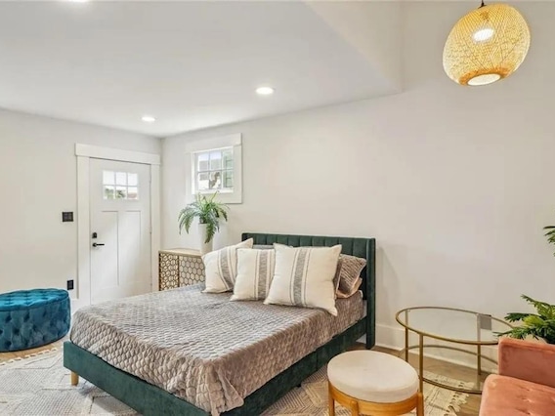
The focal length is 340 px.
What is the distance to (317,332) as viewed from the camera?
2300 millimetres

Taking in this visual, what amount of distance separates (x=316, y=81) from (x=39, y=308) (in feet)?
10.2

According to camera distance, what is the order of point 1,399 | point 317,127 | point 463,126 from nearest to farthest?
1. point 1,399
2. point 463,126
3. point 317,127

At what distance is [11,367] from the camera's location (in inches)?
103

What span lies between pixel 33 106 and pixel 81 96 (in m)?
0.71

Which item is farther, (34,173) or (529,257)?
(34,173)

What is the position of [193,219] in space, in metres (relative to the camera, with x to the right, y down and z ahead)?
(-1.13, 0.15, 4.56)

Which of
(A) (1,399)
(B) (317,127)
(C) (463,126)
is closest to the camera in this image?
(A) (1,399)

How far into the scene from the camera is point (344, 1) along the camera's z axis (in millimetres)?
2051

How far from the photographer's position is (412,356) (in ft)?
9.32

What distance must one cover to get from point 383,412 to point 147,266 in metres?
3.91

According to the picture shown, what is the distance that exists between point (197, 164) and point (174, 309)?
8.22ft

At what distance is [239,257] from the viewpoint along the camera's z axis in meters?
2.93

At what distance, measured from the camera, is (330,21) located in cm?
194

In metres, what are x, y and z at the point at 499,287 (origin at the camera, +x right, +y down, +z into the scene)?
(1.68, 0.60, 2.61)

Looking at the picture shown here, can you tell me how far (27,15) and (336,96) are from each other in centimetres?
229

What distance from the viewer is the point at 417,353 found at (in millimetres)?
2888

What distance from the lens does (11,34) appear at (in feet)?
6.41

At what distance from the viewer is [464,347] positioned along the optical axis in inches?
108

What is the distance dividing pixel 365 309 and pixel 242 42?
234 cm

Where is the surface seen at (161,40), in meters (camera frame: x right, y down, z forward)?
(-0.71, -1.02, 2.05)

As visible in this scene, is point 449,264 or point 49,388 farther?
point 449,264
